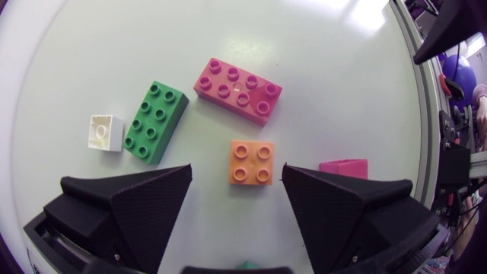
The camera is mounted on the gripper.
Question: Would the left-right distance between the small orange brick at pixel (x=251, y=161) and the small white brick at pixel (x=102, y=131) start shrinking if the small orange brick at pixel (x=251, y=161) rolled toward the left of the picture?
Answer: Yes.

Question: Horizontally in the camera view, the space between the small orange brick at pixel (x=251, y=161) and the small white brick at pixel (x=102, y=131) lies on which side of the small white brick at pixel (x=102, y=131), left or right?
Answer: Right.

Question: Which way could the long red brick at pixel (x=237, y=90) slide in the image and risk hitting the long green brick at pixel (x=156, y=121), left or right?
Answer: Left.

Question: Measuring distance in pixels from the image's bottom edge, which of the small orange brick at pixel (x=251, y=161) or the long red brick at pixel (x=237, y=90) is closer?
Answer: The small orange brick.

Question: Which way do you tap the long red brick at pixel (x=237, y=90), right or left in this view, to close the gap between it and the long green brick at pixel (x=156, y=121)?
Answer: Left.

